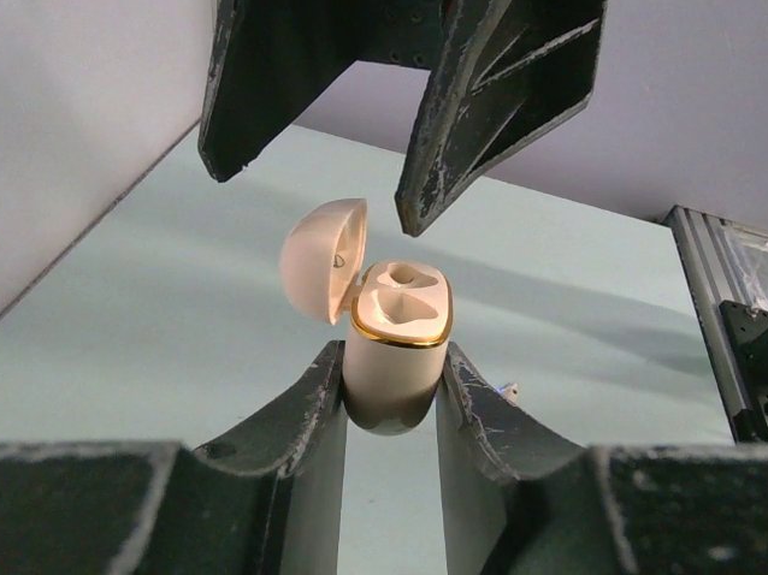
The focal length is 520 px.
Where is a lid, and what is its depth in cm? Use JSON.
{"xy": [325, 243], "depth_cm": 10.5}
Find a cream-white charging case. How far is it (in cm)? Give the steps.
Pixel: (396, 303)
Opposite edges: (323, 205), (429, 408)
Apparent span = sqrt((429 - 323)^2 + (408 - 205)^2) = 229 px
True span: about 5.1 cm
Depth = focal length * true span / apparent span = 520 * 5.1 / 229 = 11.6 cm
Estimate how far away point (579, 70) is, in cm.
14.9
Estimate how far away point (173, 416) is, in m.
0.426
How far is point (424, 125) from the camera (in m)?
0.118
